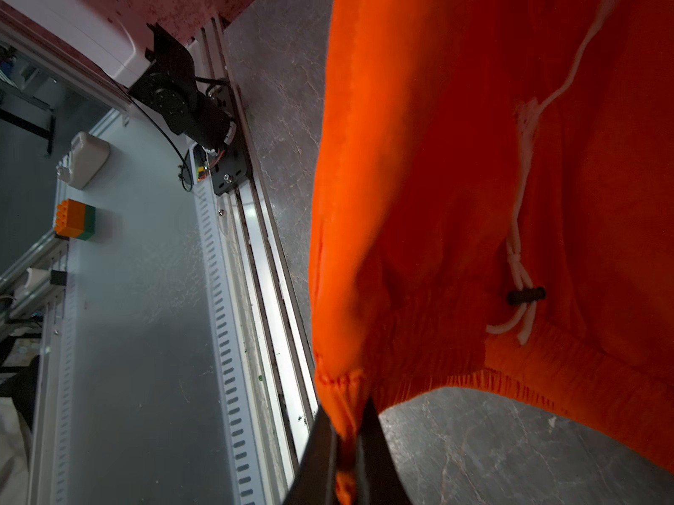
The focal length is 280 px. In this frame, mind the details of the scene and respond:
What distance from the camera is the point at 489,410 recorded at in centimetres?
23.6

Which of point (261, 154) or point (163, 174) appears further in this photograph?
point (163, 174)

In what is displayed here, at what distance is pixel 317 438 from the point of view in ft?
0.24

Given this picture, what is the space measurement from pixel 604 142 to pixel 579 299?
0.11 m

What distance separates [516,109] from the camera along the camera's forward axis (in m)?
0.20

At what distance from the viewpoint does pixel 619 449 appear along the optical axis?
0.20 metres

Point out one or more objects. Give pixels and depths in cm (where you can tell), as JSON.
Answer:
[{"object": "white drawstring", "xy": [522, 183], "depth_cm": 20.6}, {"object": "gathered waistband", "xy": [445, 347]}]

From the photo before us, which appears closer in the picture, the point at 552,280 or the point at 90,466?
the point at 552,280

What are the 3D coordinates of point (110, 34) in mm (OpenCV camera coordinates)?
(-227, -205, 281)

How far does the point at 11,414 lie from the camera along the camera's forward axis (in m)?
0.54

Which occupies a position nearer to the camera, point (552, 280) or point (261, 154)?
point (552, 280)

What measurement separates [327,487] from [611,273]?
23.1cm

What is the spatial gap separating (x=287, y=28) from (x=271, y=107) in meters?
0.15

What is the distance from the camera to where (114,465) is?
1.382ft

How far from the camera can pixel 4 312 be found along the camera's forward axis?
0.64m

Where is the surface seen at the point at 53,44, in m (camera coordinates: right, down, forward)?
(-0.550, -0.378, 0.544)

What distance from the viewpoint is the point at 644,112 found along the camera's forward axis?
0.19 meters

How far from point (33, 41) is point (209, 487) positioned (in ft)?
2.52
